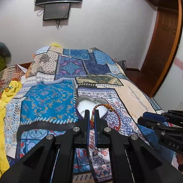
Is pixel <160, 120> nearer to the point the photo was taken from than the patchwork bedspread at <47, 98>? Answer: yes
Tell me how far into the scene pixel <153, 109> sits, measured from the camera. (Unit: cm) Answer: 32.6
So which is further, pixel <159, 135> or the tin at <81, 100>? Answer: tin at <81, 100>
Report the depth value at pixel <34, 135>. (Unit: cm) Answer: 16.1
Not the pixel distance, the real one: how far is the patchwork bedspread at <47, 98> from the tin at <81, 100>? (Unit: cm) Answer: 12.3
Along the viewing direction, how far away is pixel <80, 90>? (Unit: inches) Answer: 12.9
